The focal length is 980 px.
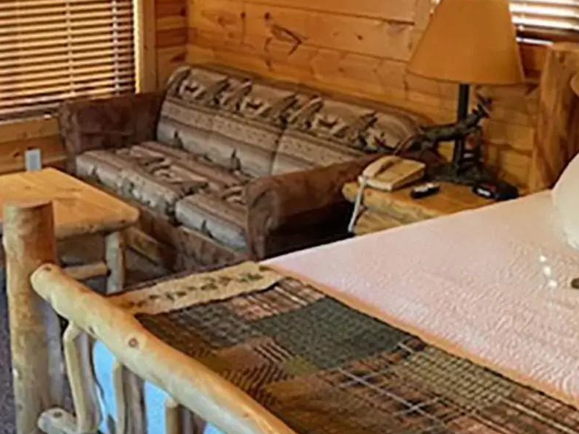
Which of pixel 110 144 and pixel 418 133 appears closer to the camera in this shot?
pixel 418 133

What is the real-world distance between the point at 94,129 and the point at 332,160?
4.69 feet

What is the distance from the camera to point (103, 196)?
13.0 ft

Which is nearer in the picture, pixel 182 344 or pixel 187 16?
pixel 182 344

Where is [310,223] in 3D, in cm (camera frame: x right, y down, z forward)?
(8, 3, 371)

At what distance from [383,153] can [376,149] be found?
4cm

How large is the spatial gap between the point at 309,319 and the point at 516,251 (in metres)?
0.81

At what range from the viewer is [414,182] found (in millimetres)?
3605

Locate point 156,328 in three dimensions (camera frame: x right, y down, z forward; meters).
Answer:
(-0.30, 0.25, 2.20)

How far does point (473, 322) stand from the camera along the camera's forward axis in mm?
2352

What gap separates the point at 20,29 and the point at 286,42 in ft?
4.51

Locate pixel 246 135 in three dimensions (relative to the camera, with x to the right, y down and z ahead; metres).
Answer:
(-0.20, -0.37, 4.52)

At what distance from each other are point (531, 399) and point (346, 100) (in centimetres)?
253

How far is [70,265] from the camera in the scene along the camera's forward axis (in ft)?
14.2

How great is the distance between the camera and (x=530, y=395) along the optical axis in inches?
78.1

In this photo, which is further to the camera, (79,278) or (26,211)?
(79,278)

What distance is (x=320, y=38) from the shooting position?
4.58m

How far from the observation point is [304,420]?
1815 millimetres

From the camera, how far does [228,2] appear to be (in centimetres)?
512

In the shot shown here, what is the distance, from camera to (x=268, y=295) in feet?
7.94

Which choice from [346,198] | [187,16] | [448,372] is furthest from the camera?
[187,16]

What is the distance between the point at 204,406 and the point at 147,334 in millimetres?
257

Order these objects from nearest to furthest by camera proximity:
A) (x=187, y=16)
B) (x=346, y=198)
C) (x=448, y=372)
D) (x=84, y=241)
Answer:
(x=448, y=372) < (x=346, y=198) < (x=84, y=241) < (x=187, y=16)
